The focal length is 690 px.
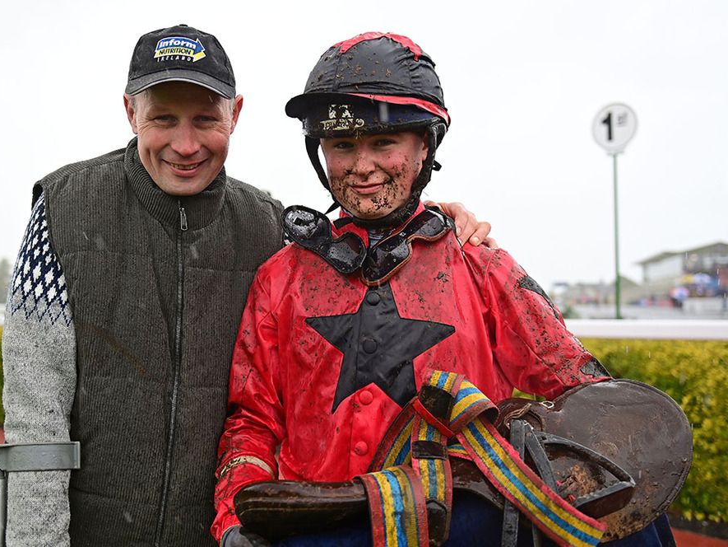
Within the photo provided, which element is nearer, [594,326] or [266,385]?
[266,385]

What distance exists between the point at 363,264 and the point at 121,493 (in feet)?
3.27

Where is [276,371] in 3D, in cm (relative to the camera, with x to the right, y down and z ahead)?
(-26, 30, 209)

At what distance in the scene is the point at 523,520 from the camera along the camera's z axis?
1.55 meters

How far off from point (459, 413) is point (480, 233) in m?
0.71

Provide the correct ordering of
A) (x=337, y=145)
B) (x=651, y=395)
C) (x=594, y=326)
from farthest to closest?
(x=594, y=326) → (x=337, y=145) → (x=651, y=395)

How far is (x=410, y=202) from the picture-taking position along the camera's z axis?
2.10 metres

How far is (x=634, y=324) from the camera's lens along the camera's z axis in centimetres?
472

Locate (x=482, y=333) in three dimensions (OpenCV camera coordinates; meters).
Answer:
(0.34, 0.17, 1.97)

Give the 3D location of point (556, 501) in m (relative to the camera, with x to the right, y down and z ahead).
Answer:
(0.41, 0.49, 1.49)

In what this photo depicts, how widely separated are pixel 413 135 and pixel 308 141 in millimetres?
380

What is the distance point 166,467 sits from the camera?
207 cm

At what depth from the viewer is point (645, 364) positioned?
482cm

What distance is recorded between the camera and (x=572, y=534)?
4.86 ft

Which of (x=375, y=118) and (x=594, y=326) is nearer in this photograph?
(x=375, y=118)

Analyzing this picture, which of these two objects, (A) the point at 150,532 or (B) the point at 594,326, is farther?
(B) the point at 594,326

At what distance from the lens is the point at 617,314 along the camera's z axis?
324 inches

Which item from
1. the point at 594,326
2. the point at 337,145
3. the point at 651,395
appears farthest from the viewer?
the point at 594,326

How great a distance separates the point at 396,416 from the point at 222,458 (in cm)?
59

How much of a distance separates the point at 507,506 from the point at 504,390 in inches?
20.6

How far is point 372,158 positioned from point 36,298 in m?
1.06

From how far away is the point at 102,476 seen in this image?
2.05 meters

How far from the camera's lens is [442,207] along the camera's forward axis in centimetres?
238
